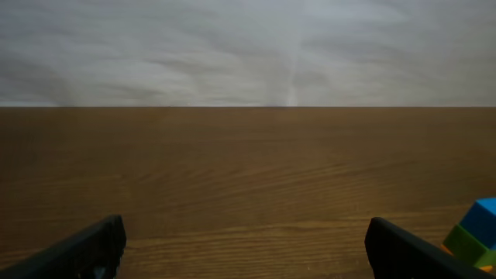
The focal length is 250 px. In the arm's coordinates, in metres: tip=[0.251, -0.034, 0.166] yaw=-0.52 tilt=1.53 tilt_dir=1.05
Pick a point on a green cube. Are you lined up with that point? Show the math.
Green cube: at (467, 244)
Where the gripper would land, going straight down: below the picture
Error right in the picture ≈ 0.199 m
Error up in the picture ≈ 0.093 m
Picture right, in the arm's axes = (cos(yaw), sin(yaw)) = (cos(-0.52), sin(-0.52)) = (0.868, -0.497)
Picture up, in the arm's axes = (-sin(yaw), cos(yaw)) = (0.497, 0.868)
Move = error right × picture right + error up × picture up = 0.199 × (0.868, -0.497) + 0.093 × (0.497, 0.868) = (0.219, -0.018) m
New position = tip + move = (0.251, -0.034) + (0.219, -0.018) = (0.470, -0.052) m
Distance to move = √(0.219² + (-0.018)²) = 0.220 m
Lined up (within 0.02 m)? 0.220 ≥ 0.02, so no
